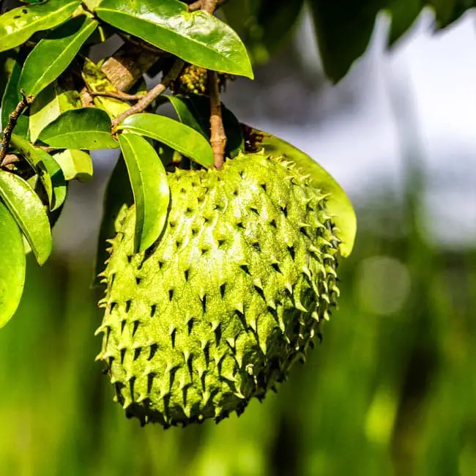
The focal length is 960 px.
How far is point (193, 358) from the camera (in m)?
0.586
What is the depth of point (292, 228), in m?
0.597
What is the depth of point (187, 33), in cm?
55.7
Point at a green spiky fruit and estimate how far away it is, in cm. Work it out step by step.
Pixel: (219, 291)
Edge pixels: (133, 414), (300, 173)
Apparent size = √((300 - 133)² + (414 - 173)²) = 293 px
Actual size ≈ 18.0 cm
Distance = focal length × actual size / apparent size = 960 × 18.0 / 293 = 59.0 cm
